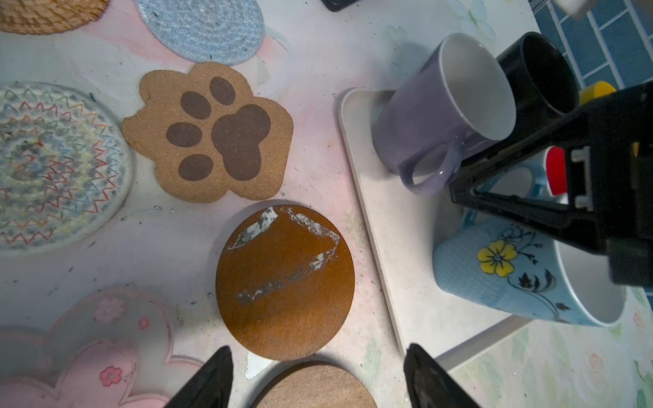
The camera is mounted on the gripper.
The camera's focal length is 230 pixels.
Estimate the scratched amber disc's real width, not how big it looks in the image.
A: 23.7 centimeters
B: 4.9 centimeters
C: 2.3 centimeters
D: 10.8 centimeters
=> D
